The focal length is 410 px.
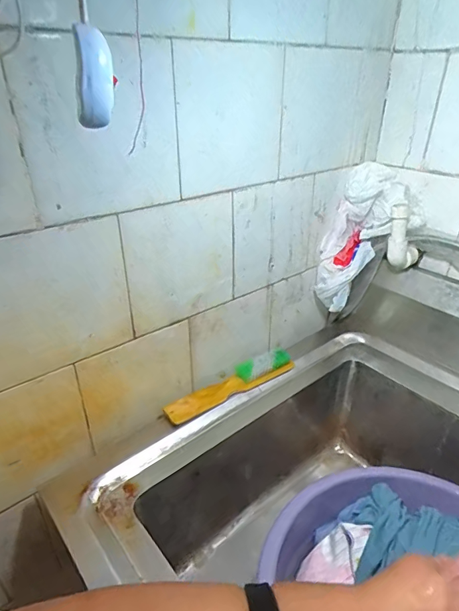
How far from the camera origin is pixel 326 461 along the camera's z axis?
715mm

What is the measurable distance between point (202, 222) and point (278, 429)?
0.318 m

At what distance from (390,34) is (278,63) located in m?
0.225

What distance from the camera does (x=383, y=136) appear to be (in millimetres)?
637

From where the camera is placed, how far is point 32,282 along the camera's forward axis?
1.254 ft

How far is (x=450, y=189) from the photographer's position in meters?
0.583

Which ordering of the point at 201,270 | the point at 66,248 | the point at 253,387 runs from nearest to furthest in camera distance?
the point at 66,248
the point at 201,270
the point at 253,387

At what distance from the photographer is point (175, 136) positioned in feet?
1.368

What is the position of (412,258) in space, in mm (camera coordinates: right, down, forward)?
(277, -72, 615)

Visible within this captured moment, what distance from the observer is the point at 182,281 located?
0.494 metres

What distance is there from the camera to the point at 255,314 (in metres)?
0.598

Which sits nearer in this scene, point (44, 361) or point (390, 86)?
point (44, 361)

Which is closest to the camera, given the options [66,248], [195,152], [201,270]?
[66,248]

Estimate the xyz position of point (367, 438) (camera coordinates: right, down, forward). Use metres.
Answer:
(0.236, 0.227, 0.694)

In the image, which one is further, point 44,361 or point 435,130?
point 435,130

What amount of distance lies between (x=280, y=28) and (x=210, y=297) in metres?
0.322

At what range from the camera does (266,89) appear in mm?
471

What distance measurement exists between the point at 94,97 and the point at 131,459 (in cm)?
38.8

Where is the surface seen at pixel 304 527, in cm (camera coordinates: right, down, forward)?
(9.8, 28.9, 52.9)

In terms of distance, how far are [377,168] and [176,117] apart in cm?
33.3

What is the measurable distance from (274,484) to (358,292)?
1.121 feet

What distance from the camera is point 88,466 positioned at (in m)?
0.493

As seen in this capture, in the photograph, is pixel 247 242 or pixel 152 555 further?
pixel 247 242
